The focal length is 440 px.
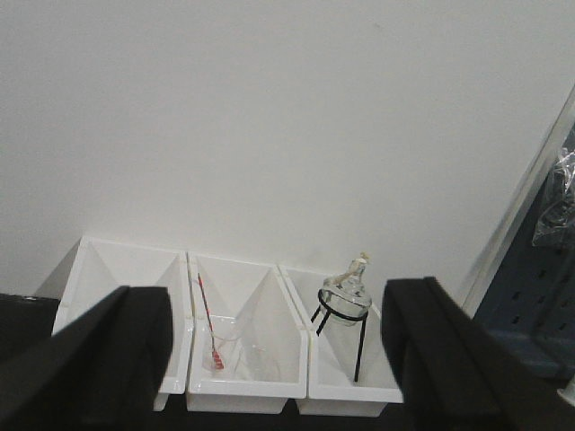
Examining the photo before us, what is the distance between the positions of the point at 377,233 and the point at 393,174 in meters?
0.112

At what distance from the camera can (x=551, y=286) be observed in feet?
3.039

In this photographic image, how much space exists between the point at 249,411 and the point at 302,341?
0.115m

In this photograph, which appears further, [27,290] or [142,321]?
[27,290]

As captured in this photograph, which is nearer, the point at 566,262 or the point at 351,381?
the point at 351,381

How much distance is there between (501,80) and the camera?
74.0 cm

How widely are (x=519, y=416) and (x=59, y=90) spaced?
24.88 inches

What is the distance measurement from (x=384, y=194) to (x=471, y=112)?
19.7 centimetres

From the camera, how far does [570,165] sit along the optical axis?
784 mm

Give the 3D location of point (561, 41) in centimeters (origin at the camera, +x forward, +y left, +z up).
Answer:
(73.7, -47.1, 25.9)

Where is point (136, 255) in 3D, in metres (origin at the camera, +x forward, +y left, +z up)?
(0.690, 0.218, -0.090)

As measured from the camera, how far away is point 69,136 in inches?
24.00

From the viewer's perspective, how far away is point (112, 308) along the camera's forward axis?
0.100 metres

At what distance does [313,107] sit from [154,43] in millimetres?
244

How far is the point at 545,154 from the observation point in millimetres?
809

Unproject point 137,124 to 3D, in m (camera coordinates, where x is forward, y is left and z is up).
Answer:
(0.625, 0.195, 0.103)

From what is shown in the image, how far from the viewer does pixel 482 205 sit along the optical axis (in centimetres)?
83.4

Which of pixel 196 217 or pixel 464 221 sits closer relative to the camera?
pixel 196 217

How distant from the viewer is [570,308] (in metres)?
0.970

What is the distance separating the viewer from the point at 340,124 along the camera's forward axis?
0.700 meters

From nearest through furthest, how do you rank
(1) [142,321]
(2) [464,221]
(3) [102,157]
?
1. (1) [142,321]
2. (3) [102,157]
3. (2) [464,221]

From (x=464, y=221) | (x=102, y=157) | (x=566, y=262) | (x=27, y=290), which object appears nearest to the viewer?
(x=102, y=157)

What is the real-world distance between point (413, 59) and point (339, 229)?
302mm
